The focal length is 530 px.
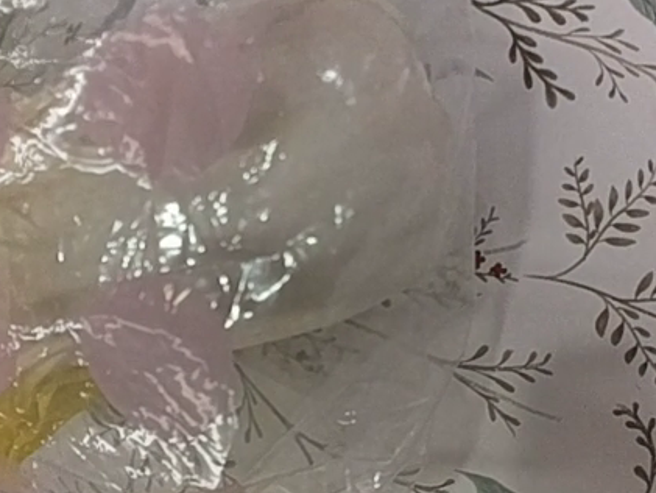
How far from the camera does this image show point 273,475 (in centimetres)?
15.3

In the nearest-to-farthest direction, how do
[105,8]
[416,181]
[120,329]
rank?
[416,181], [120,329], [105,8]

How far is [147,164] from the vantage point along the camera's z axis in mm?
181

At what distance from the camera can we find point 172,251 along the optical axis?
0.171 m

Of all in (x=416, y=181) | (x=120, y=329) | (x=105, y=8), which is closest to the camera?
(x=416, y=181)

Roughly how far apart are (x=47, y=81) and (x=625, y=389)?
241 mm

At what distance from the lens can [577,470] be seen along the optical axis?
0.402 feet

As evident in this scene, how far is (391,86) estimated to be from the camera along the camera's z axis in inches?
5.91

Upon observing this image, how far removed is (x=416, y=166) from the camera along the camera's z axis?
147mm

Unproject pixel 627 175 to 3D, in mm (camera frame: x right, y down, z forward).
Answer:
(80, -19, 127)

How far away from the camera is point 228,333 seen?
6.35 inches

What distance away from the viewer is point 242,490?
0.156m

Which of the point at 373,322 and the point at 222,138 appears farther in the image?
the point at 222,138

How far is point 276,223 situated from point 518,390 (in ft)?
0.280

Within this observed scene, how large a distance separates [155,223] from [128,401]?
0.061 meters

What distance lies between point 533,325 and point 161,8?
6.84 inches

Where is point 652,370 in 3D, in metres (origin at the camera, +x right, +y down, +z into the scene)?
(0.085, 0.032, 0.119)

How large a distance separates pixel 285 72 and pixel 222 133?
0.030 metres

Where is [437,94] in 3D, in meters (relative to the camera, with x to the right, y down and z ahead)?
(0.031, -0.044, 0.147)

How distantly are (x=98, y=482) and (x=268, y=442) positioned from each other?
70 millimetres

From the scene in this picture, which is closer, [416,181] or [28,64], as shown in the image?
[416,181]

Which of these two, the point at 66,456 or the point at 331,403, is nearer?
the point at 331,403

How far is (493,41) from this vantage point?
14.5 centimetres
